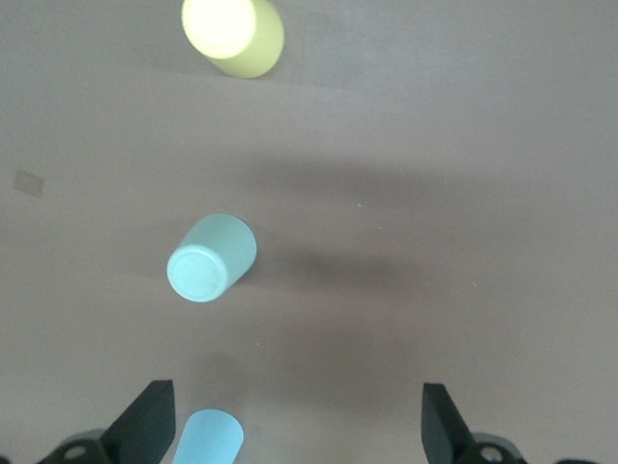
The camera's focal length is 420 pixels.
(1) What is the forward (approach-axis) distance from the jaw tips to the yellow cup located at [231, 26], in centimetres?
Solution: 17.6
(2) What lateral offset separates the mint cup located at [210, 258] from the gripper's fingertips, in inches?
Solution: left: 3.7
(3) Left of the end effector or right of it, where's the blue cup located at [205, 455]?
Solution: left
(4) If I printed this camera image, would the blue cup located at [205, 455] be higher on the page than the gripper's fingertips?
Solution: no
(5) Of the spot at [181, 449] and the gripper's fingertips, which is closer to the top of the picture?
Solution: the gripper's fingertips
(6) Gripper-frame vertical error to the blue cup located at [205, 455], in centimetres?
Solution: down: 21.7
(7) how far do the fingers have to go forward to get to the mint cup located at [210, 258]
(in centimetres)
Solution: 21.2
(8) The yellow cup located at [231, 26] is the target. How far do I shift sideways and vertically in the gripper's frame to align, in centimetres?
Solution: left: 6.2 and up: 20.2
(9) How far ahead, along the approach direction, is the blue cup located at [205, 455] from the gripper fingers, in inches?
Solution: 11.1
